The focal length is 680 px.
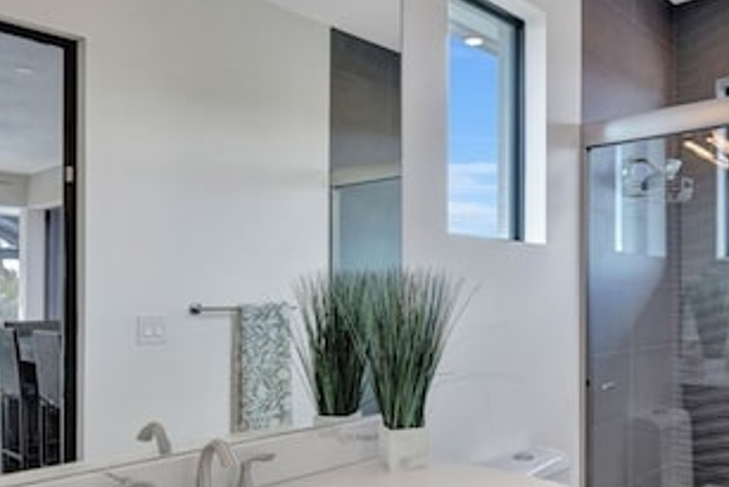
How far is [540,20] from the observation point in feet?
8.10

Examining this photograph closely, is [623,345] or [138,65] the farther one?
[623,345]

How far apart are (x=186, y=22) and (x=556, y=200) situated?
4.77 feet

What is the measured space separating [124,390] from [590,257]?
1791 millimetres

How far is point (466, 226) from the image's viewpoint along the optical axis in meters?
2.24

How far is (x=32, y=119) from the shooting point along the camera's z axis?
4.61ft

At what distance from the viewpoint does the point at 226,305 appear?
162 cm

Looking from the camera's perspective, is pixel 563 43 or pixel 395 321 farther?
pixel 563 43

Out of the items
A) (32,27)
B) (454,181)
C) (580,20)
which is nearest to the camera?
(32,27)

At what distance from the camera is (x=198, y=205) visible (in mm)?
1609

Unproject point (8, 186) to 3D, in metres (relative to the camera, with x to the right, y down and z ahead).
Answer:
(-0.64, -0.10, 1.37)

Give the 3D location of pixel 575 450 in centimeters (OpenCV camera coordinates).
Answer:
(82, 80, 248)

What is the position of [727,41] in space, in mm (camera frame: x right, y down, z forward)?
(1698, -942, 2998)

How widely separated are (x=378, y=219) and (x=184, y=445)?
0.77 m

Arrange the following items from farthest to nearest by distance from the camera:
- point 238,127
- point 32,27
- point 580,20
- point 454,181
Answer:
point 580,20 > point 454,181 > point 238,127 > point 32,27

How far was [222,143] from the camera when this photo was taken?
5.50 feet

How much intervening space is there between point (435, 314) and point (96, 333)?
815mm

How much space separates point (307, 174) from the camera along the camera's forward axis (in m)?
1.82

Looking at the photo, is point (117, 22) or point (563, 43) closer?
point (117, 22)

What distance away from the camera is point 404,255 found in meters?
1.94

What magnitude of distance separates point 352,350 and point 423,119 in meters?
0.73

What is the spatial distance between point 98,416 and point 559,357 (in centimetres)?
163

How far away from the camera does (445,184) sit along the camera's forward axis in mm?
2078
